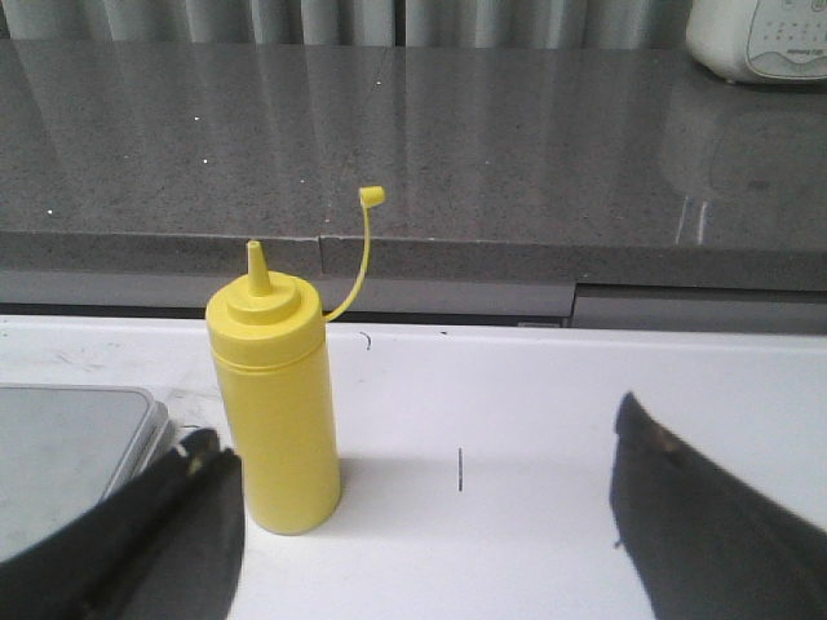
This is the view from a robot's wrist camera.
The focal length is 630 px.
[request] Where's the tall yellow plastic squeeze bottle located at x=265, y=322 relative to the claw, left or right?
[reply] left
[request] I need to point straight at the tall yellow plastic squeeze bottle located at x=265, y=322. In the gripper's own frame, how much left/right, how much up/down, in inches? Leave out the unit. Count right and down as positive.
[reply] (-3.1, 2.2)
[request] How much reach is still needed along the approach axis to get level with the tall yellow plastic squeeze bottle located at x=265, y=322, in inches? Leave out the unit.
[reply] 7.9
